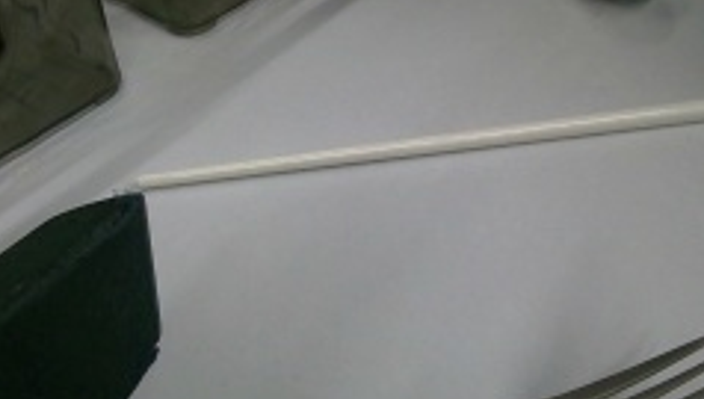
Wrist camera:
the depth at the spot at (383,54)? 24.2 centimetres.
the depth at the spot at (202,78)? 23.0 centimetres.
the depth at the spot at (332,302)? 17.2 centimetres.
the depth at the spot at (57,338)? 6.7 centimetres.
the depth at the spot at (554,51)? 24.5 centimetres.
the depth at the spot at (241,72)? 23.3 centimetres.
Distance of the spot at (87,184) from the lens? 19.7 centimetres.
